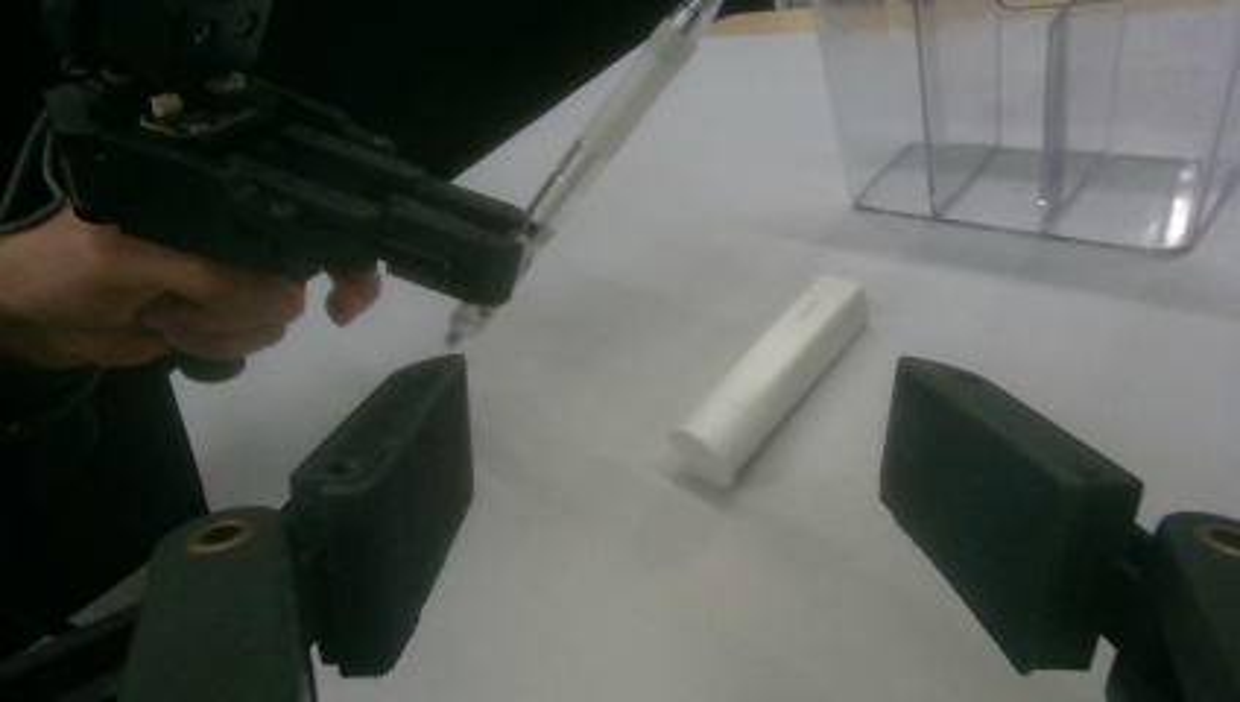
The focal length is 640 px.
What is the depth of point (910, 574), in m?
0.171
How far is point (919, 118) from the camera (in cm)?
24.1
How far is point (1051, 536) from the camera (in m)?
0.067
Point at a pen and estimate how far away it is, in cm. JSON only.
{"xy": [668, 48], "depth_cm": 16.1}
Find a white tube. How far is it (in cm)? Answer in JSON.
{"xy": [720, 434], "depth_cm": 20.2}
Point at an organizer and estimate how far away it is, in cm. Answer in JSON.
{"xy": [1036, 112], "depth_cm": 20.9}
